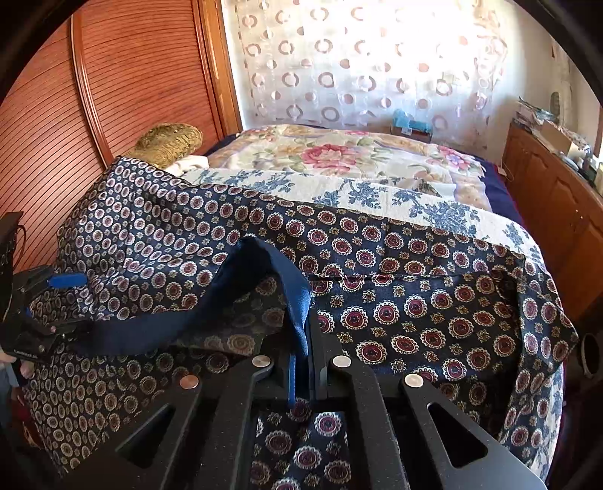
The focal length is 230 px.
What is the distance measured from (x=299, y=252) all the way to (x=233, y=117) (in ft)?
7.002

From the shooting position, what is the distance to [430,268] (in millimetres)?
177

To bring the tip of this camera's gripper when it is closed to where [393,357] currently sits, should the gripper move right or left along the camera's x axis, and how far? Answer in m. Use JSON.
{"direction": "right", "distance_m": 0.060}

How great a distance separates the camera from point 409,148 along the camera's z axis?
0.973m

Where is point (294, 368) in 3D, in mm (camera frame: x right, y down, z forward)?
(-2, 40, 78)

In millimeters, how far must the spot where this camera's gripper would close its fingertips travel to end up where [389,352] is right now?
64

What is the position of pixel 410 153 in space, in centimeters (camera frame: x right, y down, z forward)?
(52.1, -48.7, 93.6)

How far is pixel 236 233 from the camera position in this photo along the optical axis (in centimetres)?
21.8

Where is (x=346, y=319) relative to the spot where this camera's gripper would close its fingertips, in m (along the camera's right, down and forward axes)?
(0.031, 0.007, 0.030)

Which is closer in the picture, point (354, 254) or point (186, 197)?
point (354, 254)

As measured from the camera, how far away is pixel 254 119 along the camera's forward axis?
1900 millimetres

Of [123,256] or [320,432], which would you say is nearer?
[320,432]

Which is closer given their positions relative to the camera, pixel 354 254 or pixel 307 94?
pixel 354 254

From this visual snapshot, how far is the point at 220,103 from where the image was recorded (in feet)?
3.391

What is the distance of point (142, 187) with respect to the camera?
0.250 meters

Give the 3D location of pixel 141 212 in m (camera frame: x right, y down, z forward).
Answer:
(-0.202, -0.057, 0.242)

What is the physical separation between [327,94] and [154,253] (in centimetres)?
187.4

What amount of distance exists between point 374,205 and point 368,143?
0.962 m

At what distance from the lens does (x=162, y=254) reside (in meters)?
0.217

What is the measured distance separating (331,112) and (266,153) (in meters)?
1.013

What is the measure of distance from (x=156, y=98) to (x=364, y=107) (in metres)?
1.472

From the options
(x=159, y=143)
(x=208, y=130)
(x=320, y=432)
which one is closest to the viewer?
(x=320, y=432)

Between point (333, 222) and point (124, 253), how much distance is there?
0.240 metres

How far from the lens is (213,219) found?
227 millimetres

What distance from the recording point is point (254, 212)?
217 millimetres

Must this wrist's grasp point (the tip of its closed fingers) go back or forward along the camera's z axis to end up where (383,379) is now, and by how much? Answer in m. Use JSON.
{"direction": "back", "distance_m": 0.059}

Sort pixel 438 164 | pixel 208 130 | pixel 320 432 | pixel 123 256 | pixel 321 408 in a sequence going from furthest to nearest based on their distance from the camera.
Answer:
pixel 208 130, pixel 438 164, pixel 123 256, pixel 320 432, pixel 321 408
